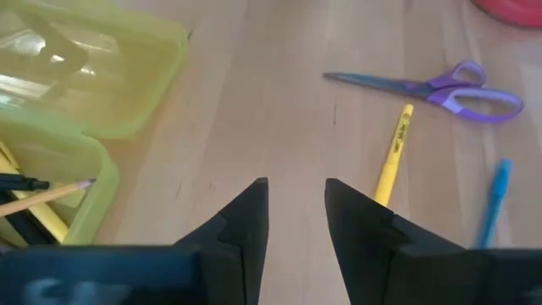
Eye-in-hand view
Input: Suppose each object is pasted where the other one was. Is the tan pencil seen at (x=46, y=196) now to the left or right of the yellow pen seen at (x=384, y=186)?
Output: right
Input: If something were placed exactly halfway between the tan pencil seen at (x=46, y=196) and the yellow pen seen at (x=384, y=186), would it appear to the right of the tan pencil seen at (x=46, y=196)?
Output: yes
